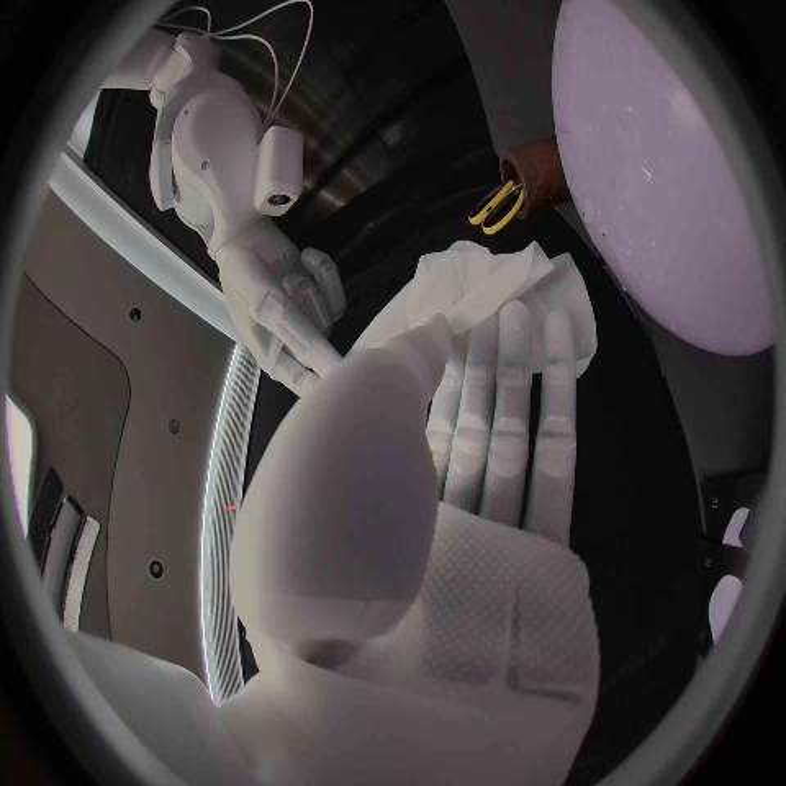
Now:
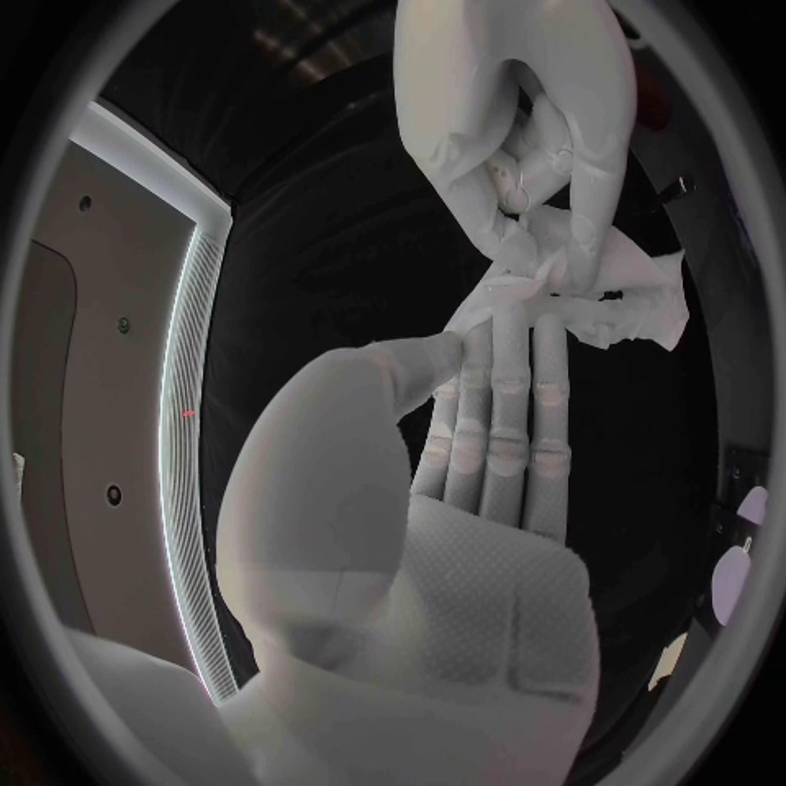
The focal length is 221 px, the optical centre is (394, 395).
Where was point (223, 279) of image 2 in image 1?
[261, 391]
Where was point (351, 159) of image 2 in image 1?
[360, 286]
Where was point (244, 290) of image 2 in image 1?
[280, 403]
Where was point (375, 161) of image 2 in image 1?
[379, 285]
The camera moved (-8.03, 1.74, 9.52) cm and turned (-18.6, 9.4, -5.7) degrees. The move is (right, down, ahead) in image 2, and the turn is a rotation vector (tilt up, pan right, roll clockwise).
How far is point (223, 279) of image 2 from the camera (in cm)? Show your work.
In image 1: (261, 391)
Lens distortion: too large to triangulate
Depth: about 95.9 cm
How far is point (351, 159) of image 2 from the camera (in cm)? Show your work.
In image 1: (360, 286)
Lens distortion: too large to triangulate
Depth: about 67.5 cm
